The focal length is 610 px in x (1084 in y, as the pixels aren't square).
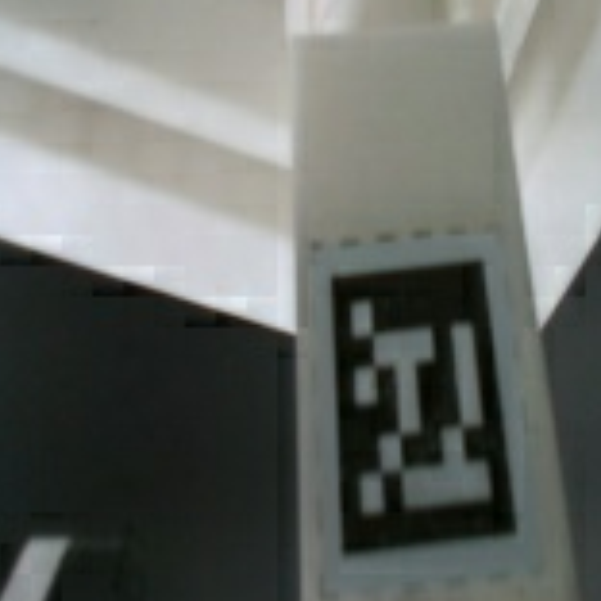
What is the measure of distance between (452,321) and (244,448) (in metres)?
0.169

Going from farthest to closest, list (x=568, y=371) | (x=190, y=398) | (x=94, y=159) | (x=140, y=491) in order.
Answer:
(x=140, y=491) > (x=190, y=398) > (x=568, y=371) > (x=94, y=159)

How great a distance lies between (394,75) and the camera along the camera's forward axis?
8.7cm

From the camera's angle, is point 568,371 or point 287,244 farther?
point 568,371

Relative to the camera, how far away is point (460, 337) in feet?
0.251

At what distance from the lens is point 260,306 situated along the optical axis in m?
0.147

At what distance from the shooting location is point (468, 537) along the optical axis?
0.071 m

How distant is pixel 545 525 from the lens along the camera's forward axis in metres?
0.070

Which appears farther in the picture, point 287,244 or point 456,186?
point 287,244

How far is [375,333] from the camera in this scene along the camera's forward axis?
0.078 meters

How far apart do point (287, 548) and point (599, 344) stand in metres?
0.145

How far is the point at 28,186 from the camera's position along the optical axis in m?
0.133

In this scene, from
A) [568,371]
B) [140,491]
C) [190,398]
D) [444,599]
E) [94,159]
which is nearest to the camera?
[444,599]

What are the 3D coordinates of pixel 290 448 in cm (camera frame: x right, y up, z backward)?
(-0.4, -3.2, -23.7)

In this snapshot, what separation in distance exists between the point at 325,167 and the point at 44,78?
63mm

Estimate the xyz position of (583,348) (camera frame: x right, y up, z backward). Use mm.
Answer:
(94, -9, -197)

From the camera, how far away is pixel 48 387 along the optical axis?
0.738 ft

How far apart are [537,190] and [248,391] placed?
0.120 metres

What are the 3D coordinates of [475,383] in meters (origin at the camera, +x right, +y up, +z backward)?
(0.022, -0.006, -0.075)

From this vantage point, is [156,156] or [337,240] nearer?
[337,240]

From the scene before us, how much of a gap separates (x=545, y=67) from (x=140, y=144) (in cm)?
8.3

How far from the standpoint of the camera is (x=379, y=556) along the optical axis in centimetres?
7.1

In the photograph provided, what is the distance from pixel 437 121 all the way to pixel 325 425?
3.0cm
